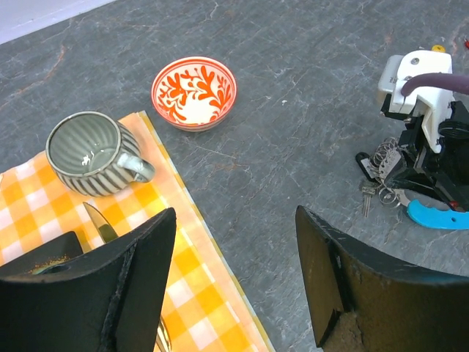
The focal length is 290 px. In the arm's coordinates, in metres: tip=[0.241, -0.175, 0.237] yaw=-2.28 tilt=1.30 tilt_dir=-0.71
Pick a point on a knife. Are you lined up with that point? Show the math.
Knife: pixel (105, 229)
Where the gripper would land if it went straight down: (239, 265)
Error right in the image ≈ -0.171 m
Error up in the image ≈ 0.044 m
Image right, in the arm's axes = (cos(yaw), sin(yaw)) = (cos(-2.28), sin(-2.28)) = (-0.651, -0.759)
Image up, in the arm's axes = (-sin(yaw), cos(yaw)) = (0.759, -0.651)
Move = error right × image right + error up × image up = -0.171 × (-0.651, -0.759) + 0.044 × (0.759, -0.651) = (0.145, 0.101) m
Goal = tip + move = (0.241, -0.175) + (0.145, 0.101) = (0.386, -0.074) m
Length of the move = √(0.145² + 0.101²) = 0.177 m
Lined up (within 0.02 m)? 0.177 ≥ 0.02, so no
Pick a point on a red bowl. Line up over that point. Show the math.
Red bowl: pixel (194, 89)
Where the gripper would land if it went straight down: (239, 265)
Error right in the image ≈ -0.065 m
Error up in the image ≈ 0.249 m
Image right, in the arm's axes = (cos(yaw), sin(yaw)) = (cos(-2.28), sin(-2.28)) = (-0.651, -0.759)
Image up, in the arm's axes = (-sin(yaw), cos(yaw)) = (0.759, -0.651)
Move = error right × image right + error up × image up = -0.065 × (-0.651, -0.759) + 0.249 × (0.759, -0.651) = (0.231, -0.113) m
Goal = tip + move = (0.241, -0.175) + (0.231, -0.113) = (0.472, -0.288) m
Length of the move = √(0.231² + (-0.113)²) = 0.257 m
Lined up before the move (within 0.02 m)? 0.257 ≥ 0.02, so no
